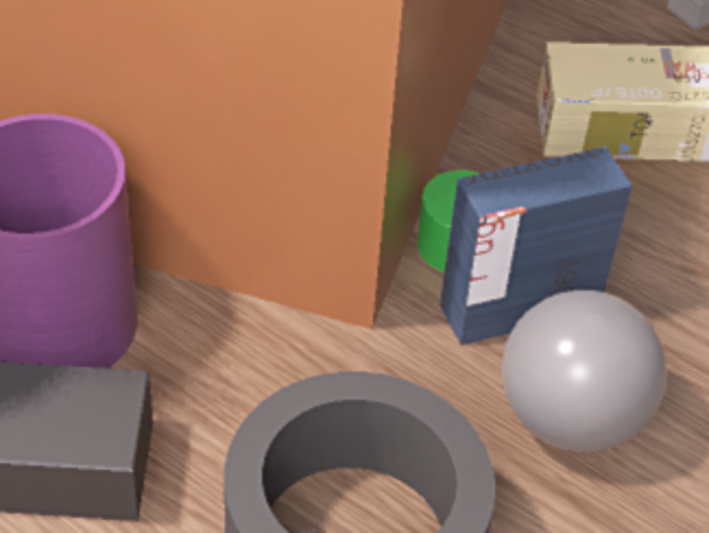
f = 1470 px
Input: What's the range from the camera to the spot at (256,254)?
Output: The camera is 0.677 m from the spot at (256,254).
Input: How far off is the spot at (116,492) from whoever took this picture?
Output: It's about 0.594 m away.
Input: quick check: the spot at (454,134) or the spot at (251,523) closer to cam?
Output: The spot at (251,523) is the nearer one.
